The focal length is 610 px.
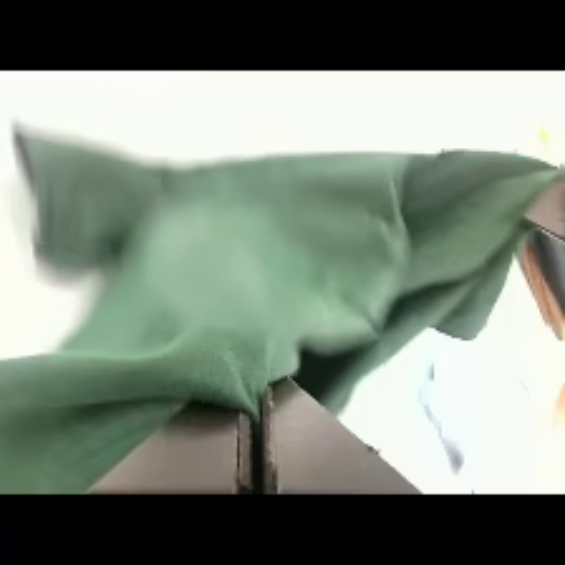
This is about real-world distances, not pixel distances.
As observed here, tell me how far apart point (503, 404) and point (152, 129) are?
645 millimetres

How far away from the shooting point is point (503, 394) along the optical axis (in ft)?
2.945

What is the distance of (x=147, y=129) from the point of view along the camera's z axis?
548 mm

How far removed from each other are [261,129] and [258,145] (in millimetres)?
21

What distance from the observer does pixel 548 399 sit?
0.999 metres

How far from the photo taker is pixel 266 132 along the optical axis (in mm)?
661

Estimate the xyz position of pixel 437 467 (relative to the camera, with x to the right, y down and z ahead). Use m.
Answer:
(0.213, 0.214, 0.739)

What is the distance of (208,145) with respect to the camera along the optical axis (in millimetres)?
595

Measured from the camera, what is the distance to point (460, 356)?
844 millimetres

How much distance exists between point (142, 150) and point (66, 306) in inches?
6.44

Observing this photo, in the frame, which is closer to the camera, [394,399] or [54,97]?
[54,97]

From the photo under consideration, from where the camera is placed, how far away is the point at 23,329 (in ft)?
1.427

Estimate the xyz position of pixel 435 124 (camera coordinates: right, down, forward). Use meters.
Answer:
(0.268, -0.262, 0.945)

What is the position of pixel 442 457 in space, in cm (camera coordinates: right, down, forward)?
(22.2, 20.5, 75.1)

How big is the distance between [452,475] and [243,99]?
1.693ft

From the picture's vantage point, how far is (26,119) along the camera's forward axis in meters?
0.468

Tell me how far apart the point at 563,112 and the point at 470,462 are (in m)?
0.916

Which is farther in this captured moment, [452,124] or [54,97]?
[452,124]

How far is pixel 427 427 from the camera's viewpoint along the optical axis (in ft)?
2.456

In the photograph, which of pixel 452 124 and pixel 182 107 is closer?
pixel 182 107

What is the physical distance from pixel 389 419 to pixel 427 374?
11.2 centimetres
